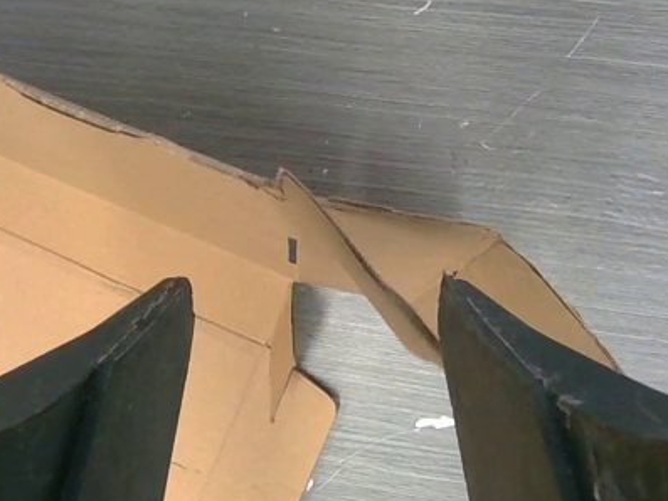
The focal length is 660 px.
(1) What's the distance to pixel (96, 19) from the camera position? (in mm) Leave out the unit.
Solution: 405
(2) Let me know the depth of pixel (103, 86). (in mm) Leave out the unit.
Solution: 409
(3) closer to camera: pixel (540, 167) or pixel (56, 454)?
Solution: pixel (56, 454)
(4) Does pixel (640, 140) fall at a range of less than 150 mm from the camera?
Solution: No.
